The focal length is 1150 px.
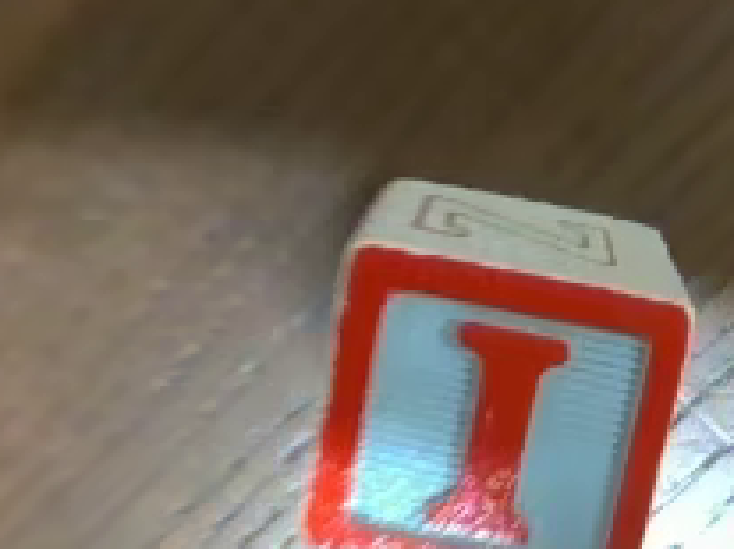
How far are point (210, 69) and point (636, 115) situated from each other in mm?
46

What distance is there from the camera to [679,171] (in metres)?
0.12

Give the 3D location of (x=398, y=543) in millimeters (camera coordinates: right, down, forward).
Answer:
(3, 23, 104)

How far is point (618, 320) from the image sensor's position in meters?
0.10

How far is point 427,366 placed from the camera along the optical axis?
0.10 meters

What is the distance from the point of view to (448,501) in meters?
0.10

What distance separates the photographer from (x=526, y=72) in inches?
4.75

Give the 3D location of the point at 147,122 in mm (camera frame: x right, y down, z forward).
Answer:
(-24, -17, 128)

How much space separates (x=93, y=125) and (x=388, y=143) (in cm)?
3.3

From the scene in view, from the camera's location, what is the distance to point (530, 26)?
11.9 centimetres

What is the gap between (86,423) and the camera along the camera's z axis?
138 millimetres

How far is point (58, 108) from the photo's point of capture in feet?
0.42

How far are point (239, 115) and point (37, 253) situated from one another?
29 millimetres

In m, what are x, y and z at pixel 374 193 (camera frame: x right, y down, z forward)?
(0.001, -0.009, 0.126)

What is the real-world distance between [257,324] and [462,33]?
4.0cm

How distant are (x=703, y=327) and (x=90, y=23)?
0.07 m

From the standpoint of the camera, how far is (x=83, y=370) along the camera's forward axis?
0.14m

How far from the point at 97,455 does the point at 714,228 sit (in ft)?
0.25
